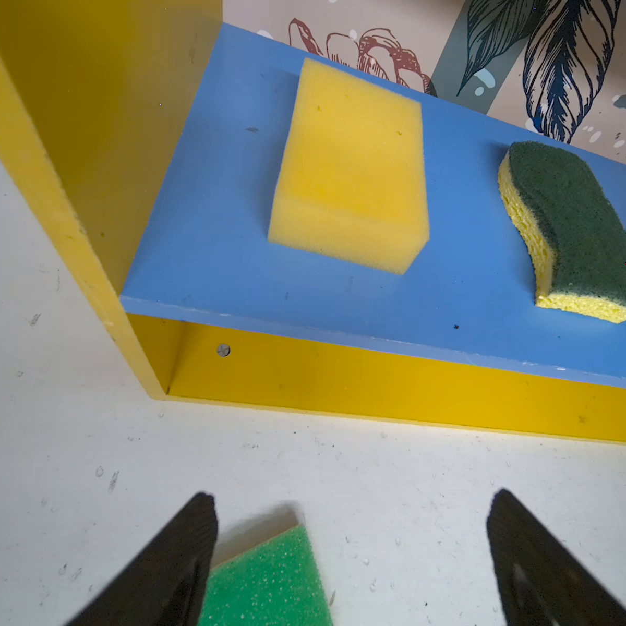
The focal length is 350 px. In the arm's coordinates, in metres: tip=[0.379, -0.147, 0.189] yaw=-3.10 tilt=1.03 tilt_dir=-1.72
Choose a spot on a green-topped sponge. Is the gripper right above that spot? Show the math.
Green-topped sponge: at (269, 579)
Going straight down, the gripper lands at: (267, 522)
Gap right in the picture ≈ 0.002 m
Gap up in the picture ≈ -0.028 m
Picture right, in the arm's axes = (cos(yaw), sin(yaw)) = (cos(-3.10), sin(-3.10)) = (-0.999, -0.042)
Picture up, in the arm's axes = (-sin(yaw), cos(yaw)) = (0.042, -0.999)
Move = gap right × picture right + gap up × picture up = 0.002 × (-0.999, -0.042) + (-0.028) × (0.042, -0.999) = (-0.003, 0.028) m
Target = tip + move = (0.379, -0.147) + (-0.003, 0.028) = (0.376, -0.119) m
Length of the move = √((-0.003)² + 0.028²) = 0.028 m
Lined up (within 0.02 m)? 0.028 ≥ 0.02, so no
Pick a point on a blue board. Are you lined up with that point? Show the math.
Blue board: at (231, 260)
Going straight down, the gripper lands at: (267, 522)
Gap right in the picture ≈ -0.043 m
Gap up in the picture ≈ 0.094 m
Picture right, in the arm's axes = (cos(yaw), sin(yaw)) = (cos(-3.10), sin(-3.10)) = (-0.999, -0.042)
Picture up, in the arm's axes = (-sin(yaw), cos(yaw)) = (0.042, -0.999)
Move = gap right × picture right + gap up × picture up = -0.043 × (-0.999, -0.042) + 0.094 × (0.042, -0.999) = (0.047, -0.092) m
Target = tip + move = (0.379, -0.147) + (0.047, -0.092) = (0.426, -0.239) m
Length of the move = √(0.047² + (-0.092)²) = 0.103 m
Lined up (within 0.02 m)? 0.103 ≥ 0.02, so no
